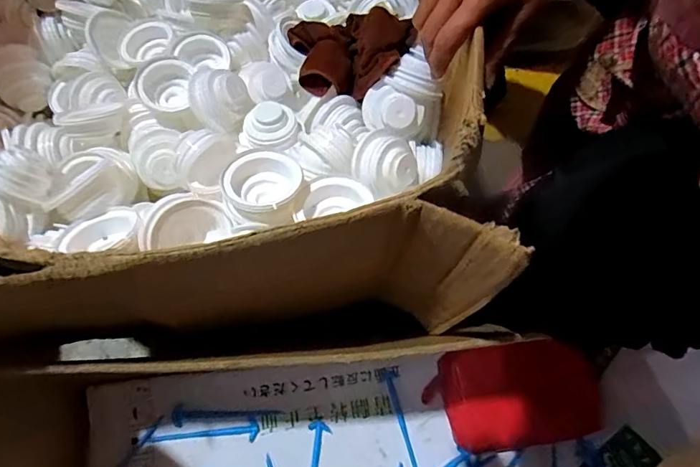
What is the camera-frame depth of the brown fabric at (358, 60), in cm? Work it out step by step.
Edge pixels: (287, 35), (415, 35)
Actual size across the view ≈ 15.2 cm
Size in the image = 415 − 287 = 128 px
Focal length ≈ 440 px
Depth = focal length × actual size / size in the image = 440 × 15.2 / 128 = 52.2 cm
